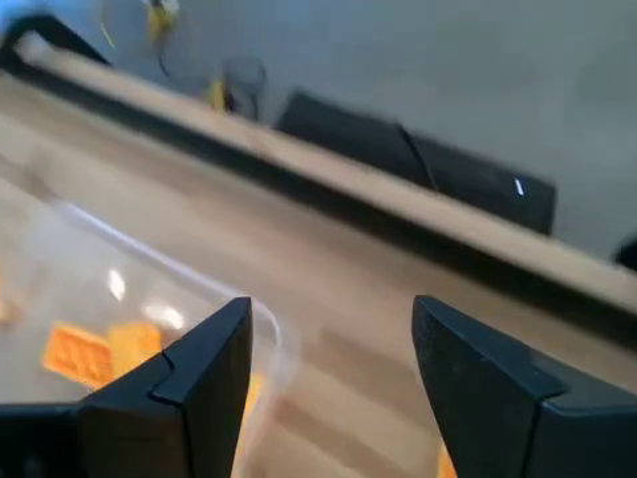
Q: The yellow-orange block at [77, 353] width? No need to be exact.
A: approx. 0.04 m
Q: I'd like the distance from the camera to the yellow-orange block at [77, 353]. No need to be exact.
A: approx. 0.32 m
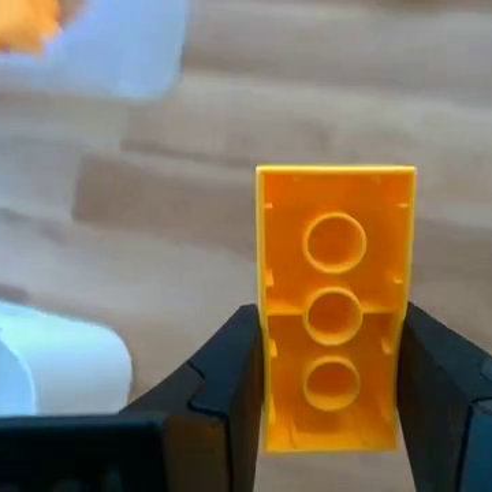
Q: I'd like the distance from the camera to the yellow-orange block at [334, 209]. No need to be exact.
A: approx. 0.09 m
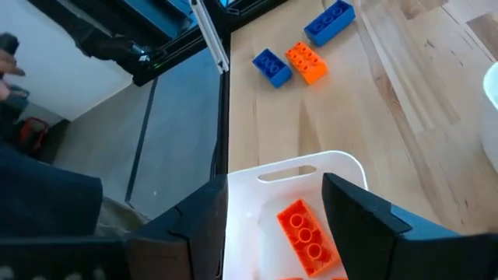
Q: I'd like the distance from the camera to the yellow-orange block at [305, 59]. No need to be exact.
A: approx. 0.34 m
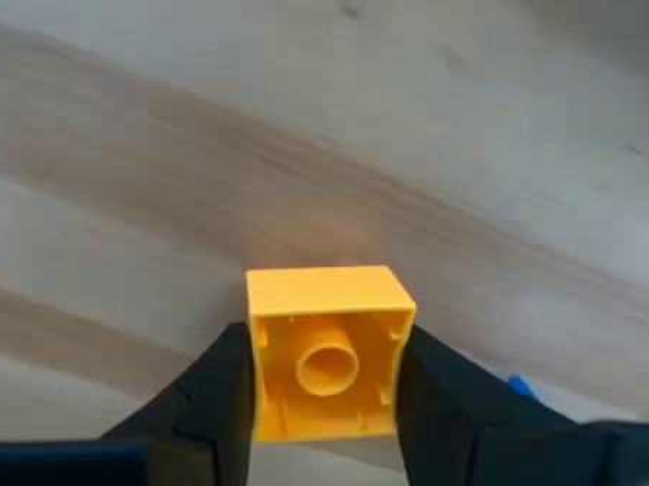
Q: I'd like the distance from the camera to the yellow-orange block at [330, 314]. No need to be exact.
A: approx. 0.10 m
